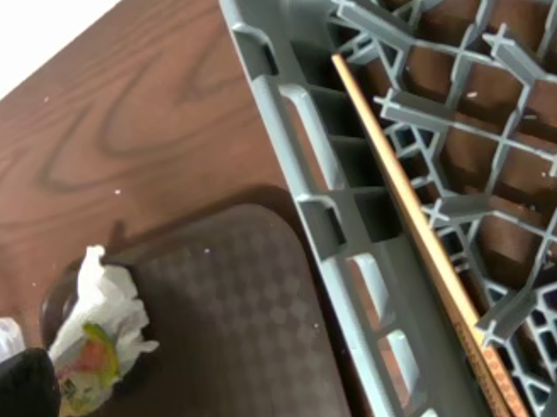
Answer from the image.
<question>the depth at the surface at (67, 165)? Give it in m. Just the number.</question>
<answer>0.53</answer>
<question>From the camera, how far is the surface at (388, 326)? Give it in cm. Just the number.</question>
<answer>26</answer>
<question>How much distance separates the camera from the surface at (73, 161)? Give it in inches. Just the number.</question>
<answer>20</answer>
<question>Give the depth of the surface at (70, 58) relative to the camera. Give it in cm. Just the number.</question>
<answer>52</answer>
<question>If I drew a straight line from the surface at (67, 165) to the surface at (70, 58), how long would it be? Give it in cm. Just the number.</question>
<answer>10</answer>
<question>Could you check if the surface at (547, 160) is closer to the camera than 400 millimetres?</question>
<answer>Yes.</answer>
